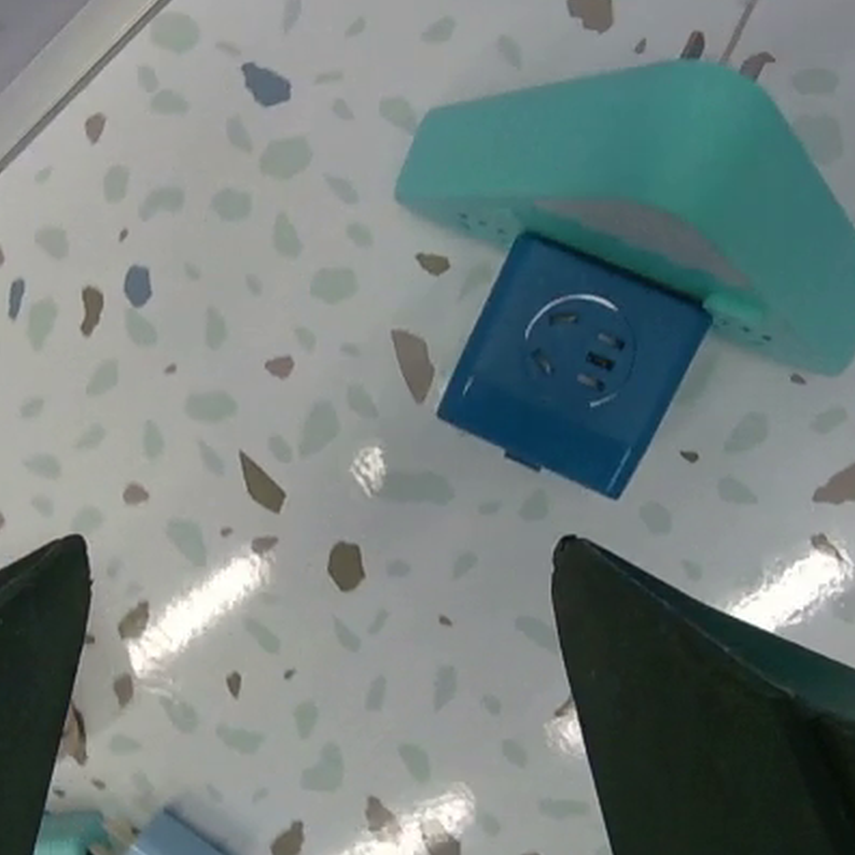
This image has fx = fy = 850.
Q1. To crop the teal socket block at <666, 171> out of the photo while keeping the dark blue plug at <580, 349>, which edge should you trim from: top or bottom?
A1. top

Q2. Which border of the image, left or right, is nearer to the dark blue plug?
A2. right

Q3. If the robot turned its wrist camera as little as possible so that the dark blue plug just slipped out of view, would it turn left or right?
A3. left

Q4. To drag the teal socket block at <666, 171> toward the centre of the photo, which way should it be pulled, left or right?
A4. left

